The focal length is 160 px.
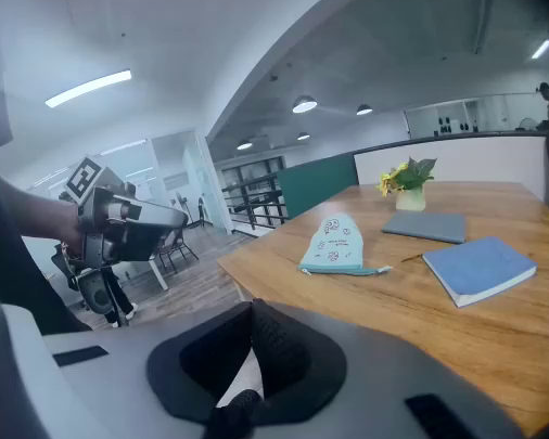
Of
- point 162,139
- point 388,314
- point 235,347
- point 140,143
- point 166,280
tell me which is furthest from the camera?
point 162,139

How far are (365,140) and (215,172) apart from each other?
181.56 inches

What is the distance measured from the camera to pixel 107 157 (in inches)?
76.24

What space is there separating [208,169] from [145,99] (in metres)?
1.828

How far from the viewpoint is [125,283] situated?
2125 millimetres

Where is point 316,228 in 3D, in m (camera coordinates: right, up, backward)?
(0.153, -0.032, -0.595)

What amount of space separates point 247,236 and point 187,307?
1674 millimetres

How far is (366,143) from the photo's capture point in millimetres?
4648

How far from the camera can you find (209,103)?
2304mm

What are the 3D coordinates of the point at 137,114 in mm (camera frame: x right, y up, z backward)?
(-2385, 1917, -2009)

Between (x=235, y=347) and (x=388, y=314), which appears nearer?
(x=235, y=347)

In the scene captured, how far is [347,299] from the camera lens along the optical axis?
0.263 meters

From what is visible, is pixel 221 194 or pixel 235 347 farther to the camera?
pixel 221 194

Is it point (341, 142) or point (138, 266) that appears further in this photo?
point (341, 142)

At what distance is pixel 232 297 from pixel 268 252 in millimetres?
1171

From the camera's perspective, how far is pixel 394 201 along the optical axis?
61.2 centimetres

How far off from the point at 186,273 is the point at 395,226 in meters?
2.447

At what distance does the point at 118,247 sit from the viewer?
0.579 ft

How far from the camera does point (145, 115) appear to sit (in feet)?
6.927

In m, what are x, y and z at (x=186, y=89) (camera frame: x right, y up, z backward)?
(-1.612, 2.519, -2.351)

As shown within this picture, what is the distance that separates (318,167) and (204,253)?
236.5 centimetres

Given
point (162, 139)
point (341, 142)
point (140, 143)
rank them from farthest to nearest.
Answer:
point (341, 142) → point (162, 139) → point (140, 143)

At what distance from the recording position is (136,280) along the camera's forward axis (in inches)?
86.31
